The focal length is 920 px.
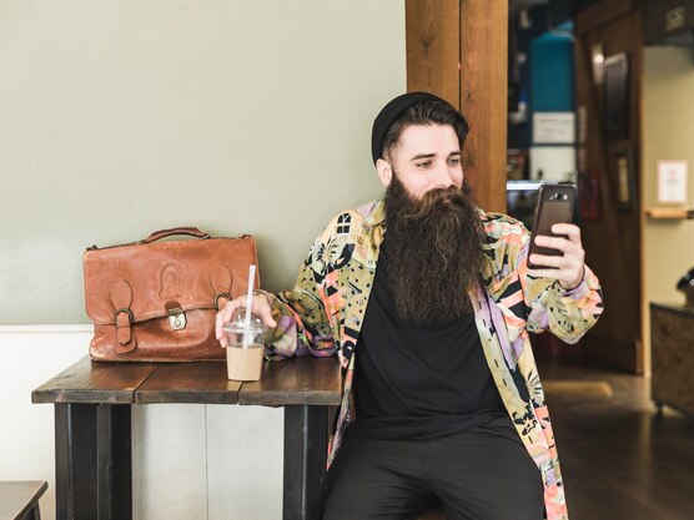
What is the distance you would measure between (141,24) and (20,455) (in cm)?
125

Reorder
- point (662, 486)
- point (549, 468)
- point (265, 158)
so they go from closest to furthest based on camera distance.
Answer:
point (549, 468) < point (265, 158) < point (662, 486)

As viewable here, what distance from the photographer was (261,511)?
260 cm

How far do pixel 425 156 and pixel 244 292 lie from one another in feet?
1.87

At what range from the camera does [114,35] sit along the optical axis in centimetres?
252

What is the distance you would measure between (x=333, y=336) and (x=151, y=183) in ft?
2.24

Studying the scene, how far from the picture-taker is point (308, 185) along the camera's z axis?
8.41 ft

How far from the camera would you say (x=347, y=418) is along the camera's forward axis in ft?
7.62

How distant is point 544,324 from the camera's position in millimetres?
2254

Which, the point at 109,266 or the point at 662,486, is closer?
the point at 109,266

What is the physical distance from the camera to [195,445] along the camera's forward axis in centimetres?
260

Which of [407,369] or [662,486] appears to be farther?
[662,486]

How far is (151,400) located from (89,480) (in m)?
0.29

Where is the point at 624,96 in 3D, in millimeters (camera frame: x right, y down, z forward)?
(2044, -1204, 6825)

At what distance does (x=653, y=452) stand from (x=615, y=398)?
1.34 m

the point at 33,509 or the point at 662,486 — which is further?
the point at 662,486

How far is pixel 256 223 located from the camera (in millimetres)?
2566

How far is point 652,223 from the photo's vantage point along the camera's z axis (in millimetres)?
6707

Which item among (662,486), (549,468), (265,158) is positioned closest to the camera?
(549,468)

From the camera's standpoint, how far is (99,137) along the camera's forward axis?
99.7 inches

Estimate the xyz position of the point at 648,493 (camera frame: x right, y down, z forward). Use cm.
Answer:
(128, 99, 395)

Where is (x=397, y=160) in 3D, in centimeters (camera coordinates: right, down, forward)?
(13, -26, 237)

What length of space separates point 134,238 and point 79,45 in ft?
1.81
